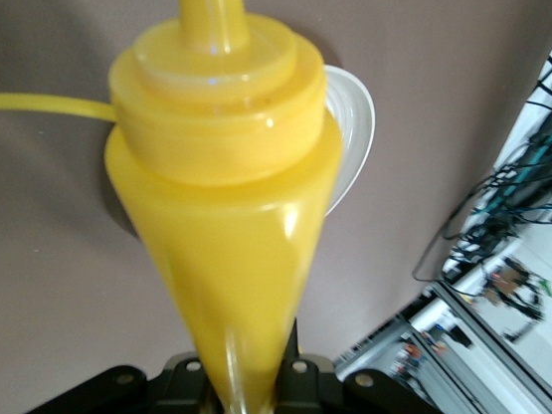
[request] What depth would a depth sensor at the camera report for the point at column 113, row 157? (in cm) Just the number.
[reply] 9.3
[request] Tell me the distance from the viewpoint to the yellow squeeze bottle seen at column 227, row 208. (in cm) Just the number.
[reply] 8.5
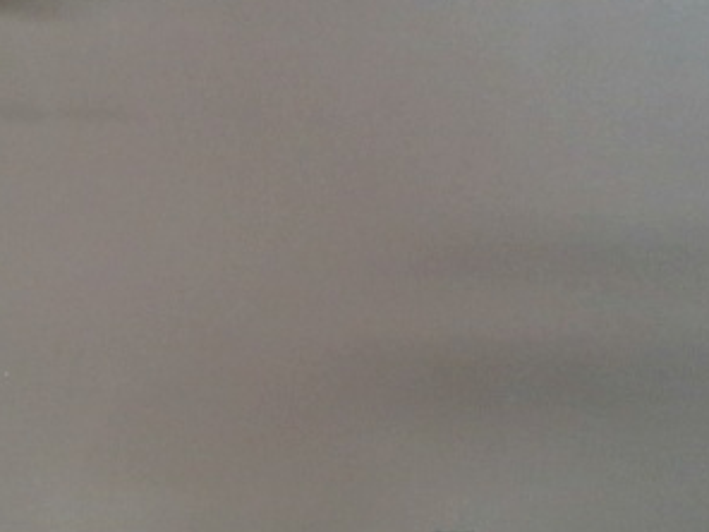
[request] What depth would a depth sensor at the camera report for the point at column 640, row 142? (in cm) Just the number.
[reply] 61.0
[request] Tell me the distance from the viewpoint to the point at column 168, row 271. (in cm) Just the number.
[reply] 58.6
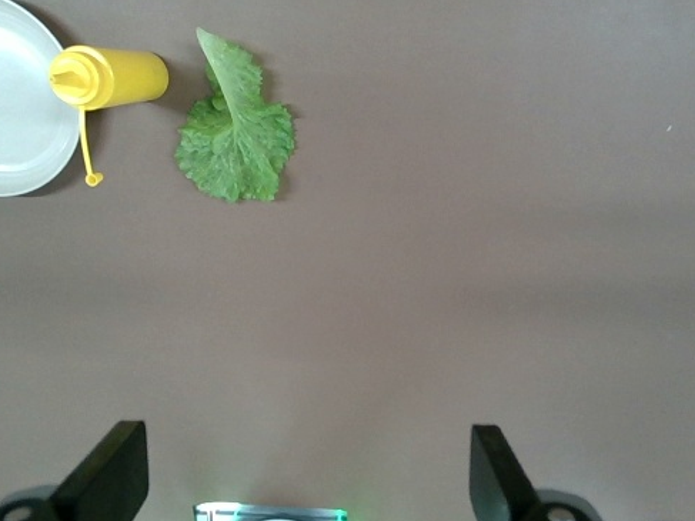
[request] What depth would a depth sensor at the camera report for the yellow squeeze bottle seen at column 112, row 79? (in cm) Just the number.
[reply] 41.5
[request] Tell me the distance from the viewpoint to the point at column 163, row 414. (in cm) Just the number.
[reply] 67.7
